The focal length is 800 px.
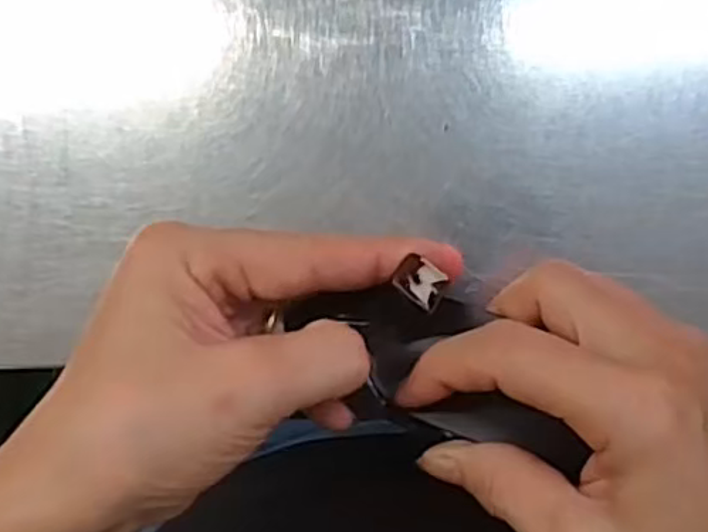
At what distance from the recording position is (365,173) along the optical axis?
316 mm

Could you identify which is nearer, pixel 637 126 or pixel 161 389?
pixel 161 389

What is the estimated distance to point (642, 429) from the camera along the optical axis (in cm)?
20.5

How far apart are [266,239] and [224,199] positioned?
0.082 m

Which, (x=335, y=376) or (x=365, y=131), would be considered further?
(x=365, y=131)

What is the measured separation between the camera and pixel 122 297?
0.767 feet

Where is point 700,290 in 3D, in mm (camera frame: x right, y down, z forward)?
(140, 10, 305)

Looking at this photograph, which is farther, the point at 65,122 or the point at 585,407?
the point at 65,122

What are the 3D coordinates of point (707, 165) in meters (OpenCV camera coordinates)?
(0.139, -0.040, 0.298)

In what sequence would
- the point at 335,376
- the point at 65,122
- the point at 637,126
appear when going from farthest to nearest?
the point at 65,122 > the point at 637,126 > the point at 335,376

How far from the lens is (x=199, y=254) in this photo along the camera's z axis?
0.237 meters

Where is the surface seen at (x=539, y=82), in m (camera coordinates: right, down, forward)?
(0.073, -0.072, 0.307)

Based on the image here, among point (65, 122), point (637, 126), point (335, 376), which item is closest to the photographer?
point (335, 376)

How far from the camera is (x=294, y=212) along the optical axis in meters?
0.319

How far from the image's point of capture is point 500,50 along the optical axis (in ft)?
1.013

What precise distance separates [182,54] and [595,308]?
0.189 metres

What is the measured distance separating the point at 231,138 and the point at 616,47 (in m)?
0.154

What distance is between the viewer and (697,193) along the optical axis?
0.982 feet

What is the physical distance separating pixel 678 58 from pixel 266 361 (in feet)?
0.652

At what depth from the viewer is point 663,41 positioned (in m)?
0.299

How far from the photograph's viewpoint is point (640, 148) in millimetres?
301

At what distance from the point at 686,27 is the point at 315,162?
15.4 centimetres

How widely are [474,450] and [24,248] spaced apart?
0.639 feet
